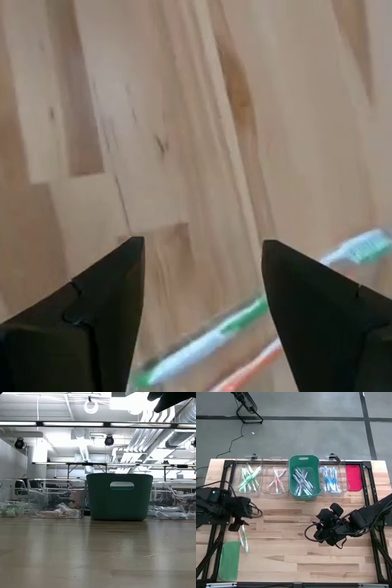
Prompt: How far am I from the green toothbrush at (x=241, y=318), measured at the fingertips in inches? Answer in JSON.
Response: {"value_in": 5.0}

